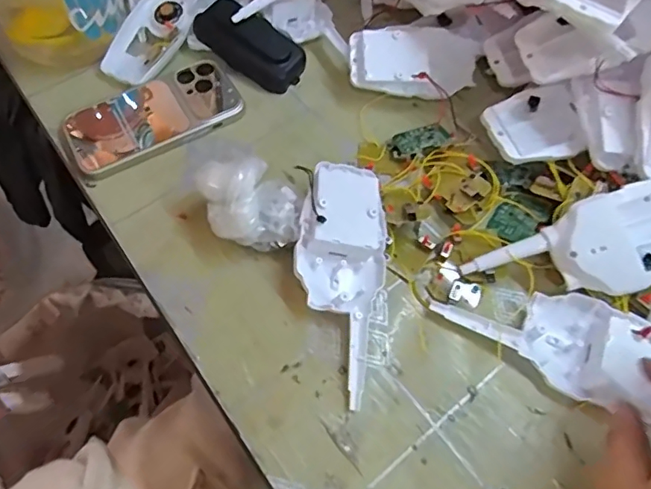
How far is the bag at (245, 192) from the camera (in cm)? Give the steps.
Edges: (189, 148), (297, 239)
Real span ≈ 10.3 cm
Apparent span = √((297 − 189)² + (239 − 148)²) = 141 px
Focal length ≈ 510 px
Depth = focal length × real span ÷ apparent span = 510 × 10.3 ÷ 141 = 37.3 cm
